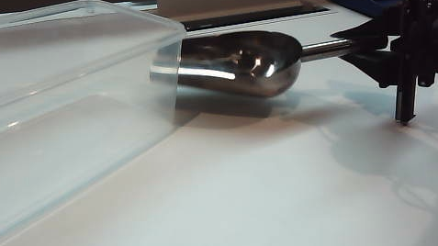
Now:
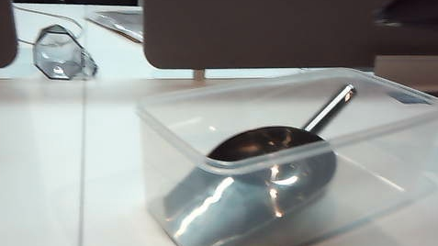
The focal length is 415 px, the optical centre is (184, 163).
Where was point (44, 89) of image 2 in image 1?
out of view
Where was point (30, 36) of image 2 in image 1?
out of view
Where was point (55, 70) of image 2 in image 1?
out of view
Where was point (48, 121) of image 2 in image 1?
out of view
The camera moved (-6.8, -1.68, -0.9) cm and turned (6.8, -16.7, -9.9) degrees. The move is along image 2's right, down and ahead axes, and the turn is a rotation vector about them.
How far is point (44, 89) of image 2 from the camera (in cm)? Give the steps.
Same point in image 1: out of view, so can't triangulate
Depth ≈ 67.1 cm
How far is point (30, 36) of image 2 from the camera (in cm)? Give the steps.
Same point in image 1: out of view, so can't triangulate
Depth ≈ 96.2 cm
